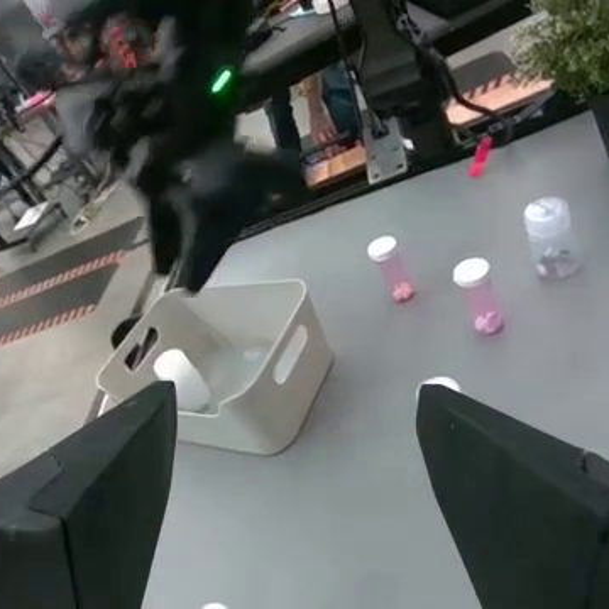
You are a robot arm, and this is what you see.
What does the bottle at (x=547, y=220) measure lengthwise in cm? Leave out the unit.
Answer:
7
